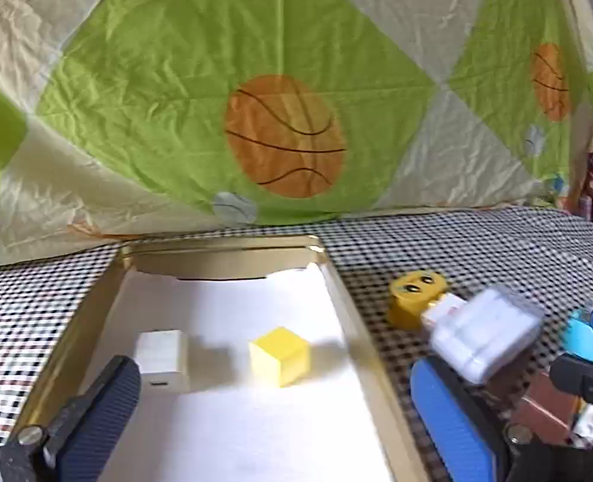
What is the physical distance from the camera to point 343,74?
1.393ft

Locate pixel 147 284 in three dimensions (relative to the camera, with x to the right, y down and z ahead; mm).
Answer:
(-144, 41, 326)

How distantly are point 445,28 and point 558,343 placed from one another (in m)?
0.447

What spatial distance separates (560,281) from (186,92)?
1.659ft

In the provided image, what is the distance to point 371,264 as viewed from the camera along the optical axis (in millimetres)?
409

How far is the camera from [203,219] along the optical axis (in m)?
0.470

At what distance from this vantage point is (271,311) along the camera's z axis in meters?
0.311

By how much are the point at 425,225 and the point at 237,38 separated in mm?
366

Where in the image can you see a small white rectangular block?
(164,358)

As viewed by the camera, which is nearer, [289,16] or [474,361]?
[474,361]

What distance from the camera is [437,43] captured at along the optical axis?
1.458 ft

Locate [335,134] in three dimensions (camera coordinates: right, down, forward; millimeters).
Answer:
(51, -138, 451)

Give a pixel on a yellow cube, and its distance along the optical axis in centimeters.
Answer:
[280, 353], 22.4 centimeters

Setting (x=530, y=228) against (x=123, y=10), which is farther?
(x=530, y=228)

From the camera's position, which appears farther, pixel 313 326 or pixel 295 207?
pixel 295 207

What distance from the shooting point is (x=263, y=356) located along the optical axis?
0.226 m

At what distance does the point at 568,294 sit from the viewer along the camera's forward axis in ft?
1.100

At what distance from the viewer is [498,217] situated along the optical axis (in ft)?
1.806

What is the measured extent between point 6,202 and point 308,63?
42.8 centimetres

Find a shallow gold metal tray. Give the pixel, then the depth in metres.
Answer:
(351,330), 0.237 metres
